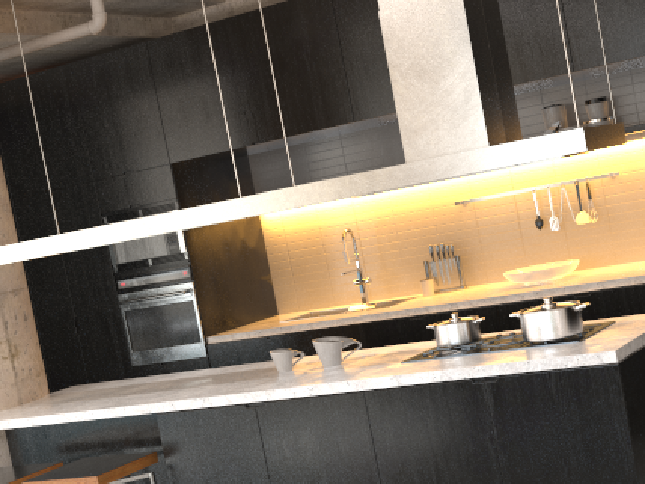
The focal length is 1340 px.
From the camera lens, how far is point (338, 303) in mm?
9856

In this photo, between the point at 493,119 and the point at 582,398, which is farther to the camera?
the point at 493,119

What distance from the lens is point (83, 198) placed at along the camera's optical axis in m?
9.60

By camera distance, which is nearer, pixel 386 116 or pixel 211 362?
pixel 386 116

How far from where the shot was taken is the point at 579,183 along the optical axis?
8870 mm

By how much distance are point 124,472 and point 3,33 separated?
373 cm

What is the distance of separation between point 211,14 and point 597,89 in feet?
9.95

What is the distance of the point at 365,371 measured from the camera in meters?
5.75

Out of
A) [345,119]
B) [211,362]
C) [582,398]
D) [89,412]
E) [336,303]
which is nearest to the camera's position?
[582,398]

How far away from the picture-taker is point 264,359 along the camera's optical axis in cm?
901

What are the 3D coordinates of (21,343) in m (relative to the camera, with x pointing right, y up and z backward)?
(-1.62, -0.54, -7.16)

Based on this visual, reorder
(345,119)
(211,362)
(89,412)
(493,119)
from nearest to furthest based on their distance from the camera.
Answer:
(493,119), (89,412), (345,119), (211,362)

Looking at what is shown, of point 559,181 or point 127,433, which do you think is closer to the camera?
point 127,433

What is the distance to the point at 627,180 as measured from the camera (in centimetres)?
872

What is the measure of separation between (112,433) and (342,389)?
158 cm

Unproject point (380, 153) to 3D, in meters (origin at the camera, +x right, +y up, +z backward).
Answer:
(0.41, 0.63, -9.55)

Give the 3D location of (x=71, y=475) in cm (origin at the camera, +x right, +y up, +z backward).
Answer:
(-114, -106, -601)

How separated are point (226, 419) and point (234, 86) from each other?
3.52 m

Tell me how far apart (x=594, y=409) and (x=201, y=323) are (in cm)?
459

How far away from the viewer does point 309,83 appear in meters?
8.61

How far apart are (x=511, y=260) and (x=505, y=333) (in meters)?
3.05

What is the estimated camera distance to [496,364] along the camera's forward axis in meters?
5.22

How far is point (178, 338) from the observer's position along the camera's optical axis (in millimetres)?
9343
